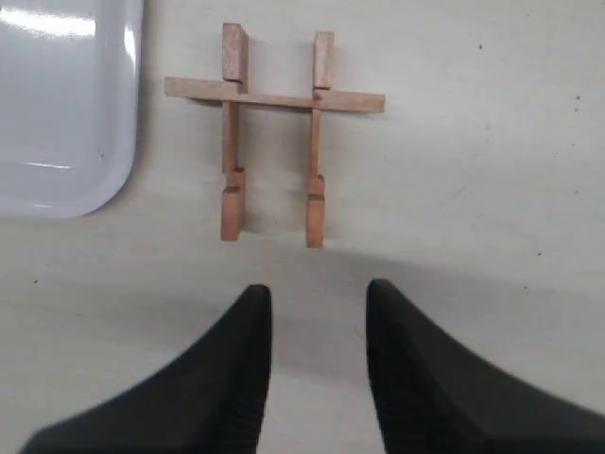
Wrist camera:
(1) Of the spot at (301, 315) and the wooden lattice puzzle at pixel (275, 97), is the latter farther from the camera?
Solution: No.
